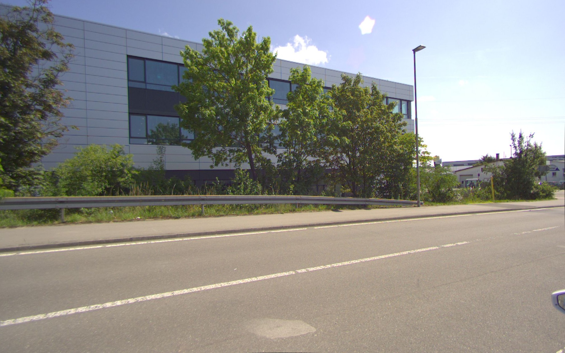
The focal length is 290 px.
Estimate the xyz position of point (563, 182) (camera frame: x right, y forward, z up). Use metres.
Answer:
(47.52, 49.44, -0.57)

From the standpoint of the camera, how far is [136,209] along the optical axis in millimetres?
9796

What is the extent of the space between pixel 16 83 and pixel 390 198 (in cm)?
1649

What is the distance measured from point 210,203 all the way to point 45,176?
17.9ft

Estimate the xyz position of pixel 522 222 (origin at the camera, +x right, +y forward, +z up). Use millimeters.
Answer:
(8516, 10378, -1510)

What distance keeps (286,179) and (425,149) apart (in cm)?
994

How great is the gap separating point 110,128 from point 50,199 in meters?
15.8

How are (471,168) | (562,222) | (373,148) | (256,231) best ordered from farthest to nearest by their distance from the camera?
(471,168), (373,148), (562,222), (256,231)

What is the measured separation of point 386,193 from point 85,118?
70.4 feet

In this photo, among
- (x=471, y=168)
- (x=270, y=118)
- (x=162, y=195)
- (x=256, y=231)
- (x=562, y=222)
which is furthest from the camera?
(x=471, y=168)

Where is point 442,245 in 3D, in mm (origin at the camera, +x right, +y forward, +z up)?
(3606, 6634, -1476)

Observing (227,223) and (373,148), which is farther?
(373,148)

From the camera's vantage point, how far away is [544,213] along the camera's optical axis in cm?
1321

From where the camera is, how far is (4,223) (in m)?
7.70

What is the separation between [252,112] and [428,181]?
13.1 metres

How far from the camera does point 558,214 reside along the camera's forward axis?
12926mm

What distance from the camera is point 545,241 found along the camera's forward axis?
23.8 ft

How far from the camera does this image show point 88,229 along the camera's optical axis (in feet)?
24.0

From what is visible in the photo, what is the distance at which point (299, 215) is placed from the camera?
10.7 meters

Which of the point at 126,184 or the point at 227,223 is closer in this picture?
the point at 227,223

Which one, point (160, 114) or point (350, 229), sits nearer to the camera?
point (350, 229)

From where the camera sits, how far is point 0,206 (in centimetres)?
755

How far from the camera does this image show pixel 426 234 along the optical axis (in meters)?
7.95
